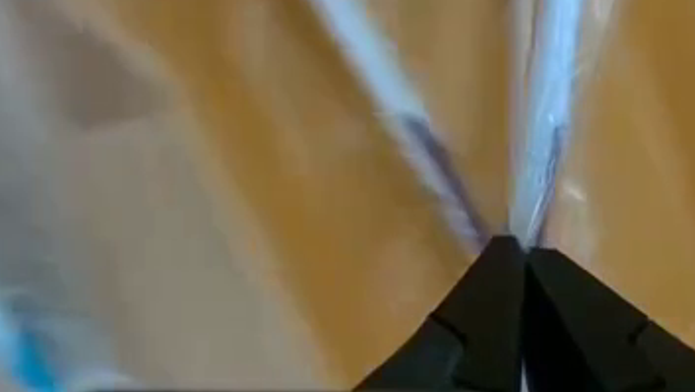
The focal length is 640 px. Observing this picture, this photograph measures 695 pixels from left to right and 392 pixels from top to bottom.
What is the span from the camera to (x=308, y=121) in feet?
0.596

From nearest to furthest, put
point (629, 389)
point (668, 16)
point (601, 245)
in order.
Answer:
point (629, 389)
point (668, 16)
point (601, 245)

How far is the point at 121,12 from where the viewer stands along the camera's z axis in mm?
177

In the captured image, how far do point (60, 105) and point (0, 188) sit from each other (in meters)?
0.025

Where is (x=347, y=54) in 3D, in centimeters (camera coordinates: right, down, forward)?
(0.0, -3.9, 17.8)

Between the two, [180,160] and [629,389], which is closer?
[629,389]

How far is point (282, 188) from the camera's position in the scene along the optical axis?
185 millimetres

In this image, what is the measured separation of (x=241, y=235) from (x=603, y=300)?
0.126m

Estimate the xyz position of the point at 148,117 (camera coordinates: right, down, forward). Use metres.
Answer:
(-0.052, -0.021, 0.181)

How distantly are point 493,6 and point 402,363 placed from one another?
138 mm

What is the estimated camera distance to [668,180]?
0.194 m

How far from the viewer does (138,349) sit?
0.188 m

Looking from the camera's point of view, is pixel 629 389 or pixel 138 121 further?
pixel 138 121

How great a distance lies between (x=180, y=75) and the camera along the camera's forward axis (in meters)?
0.180

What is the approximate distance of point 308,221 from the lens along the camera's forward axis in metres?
0.187

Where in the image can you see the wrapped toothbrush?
(542, 182)

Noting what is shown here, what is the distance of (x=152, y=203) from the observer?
0.184m
